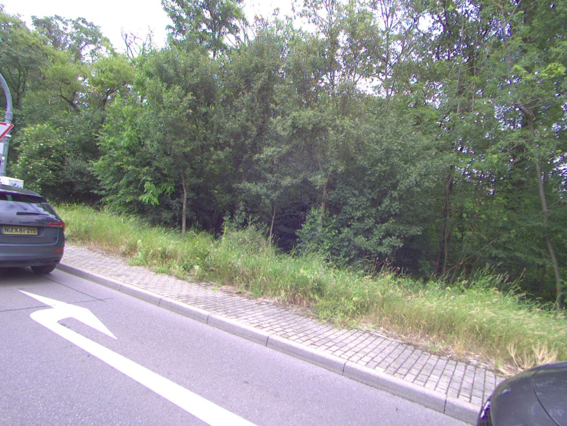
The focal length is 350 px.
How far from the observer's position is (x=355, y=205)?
10140mm

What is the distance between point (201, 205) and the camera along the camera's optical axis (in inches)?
601

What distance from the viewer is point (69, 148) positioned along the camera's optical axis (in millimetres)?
18645

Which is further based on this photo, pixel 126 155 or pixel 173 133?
pixel 126 155

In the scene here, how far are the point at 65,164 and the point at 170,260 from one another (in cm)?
1590

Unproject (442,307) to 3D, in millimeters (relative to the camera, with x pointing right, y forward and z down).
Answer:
(2666, 5770, 1521)

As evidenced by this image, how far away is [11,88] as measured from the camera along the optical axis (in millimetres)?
21154

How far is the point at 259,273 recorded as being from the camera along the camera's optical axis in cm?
645

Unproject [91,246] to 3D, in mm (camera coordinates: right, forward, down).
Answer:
(-4993, 9227, 852)

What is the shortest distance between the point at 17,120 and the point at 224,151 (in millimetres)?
13825

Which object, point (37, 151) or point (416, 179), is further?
point (37, 151)

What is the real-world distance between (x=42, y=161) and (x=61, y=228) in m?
14.4

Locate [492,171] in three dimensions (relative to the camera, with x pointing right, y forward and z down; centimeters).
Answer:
(581, 960, -110)

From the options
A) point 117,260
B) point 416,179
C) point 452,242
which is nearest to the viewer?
point 117,260

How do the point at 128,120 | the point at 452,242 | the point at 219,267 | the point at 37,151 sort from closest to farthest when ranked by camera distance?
the point at 219,267 < the point at 452,242 < the point at 128,120 < the point at 37,151

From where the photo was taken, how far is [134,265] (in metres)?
7.59

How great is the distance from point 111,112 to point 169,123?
18.8 feet

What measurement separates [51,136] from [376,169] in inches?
663

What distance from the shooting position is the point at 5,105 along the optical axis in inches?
816

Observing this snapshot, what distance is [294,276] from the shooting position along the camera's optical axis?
601cm

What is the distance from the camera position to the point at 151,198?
13865 mm

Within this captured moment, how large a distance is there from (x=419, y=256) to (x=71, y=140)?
63.0ft

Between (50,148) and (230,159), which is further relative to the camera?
(50,148)
